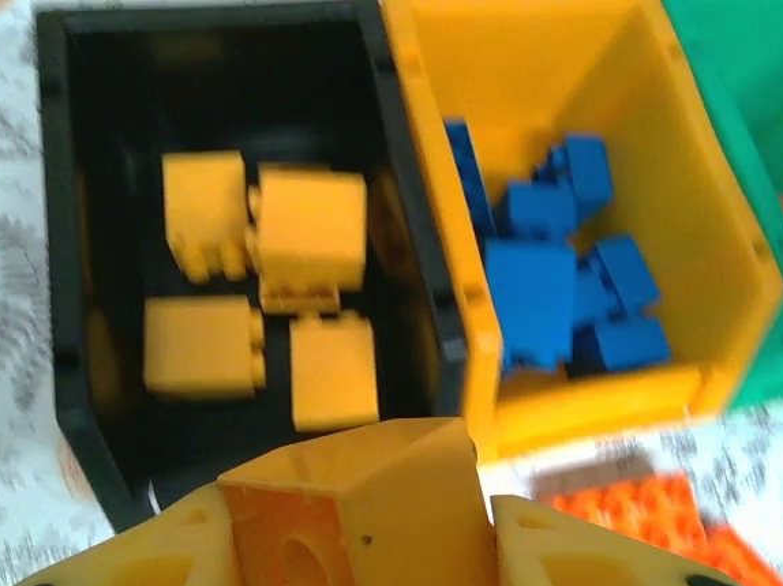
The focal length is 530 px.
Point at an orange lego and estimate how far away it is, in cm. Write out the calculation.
Pixel: (205, 341)
Endpoints: (145, 346), (262, 346)
Span in pixels = 262 - 145 = 117 px
Physical span ≈ 4.3 cm
Distance = focal length * physical span / span in pixels = 530 * 4.3 / 117 = 19.5 cm
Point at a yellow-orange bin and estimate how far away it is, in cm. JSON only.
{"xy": [532, 71], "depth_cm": 24.2}
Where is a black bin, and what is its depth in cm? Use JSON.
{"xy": [274, 82], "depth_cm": 21.9}
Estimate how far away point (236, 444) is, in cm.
22.0
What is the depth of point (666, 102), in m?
0.212
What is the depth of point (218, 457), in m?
0.218
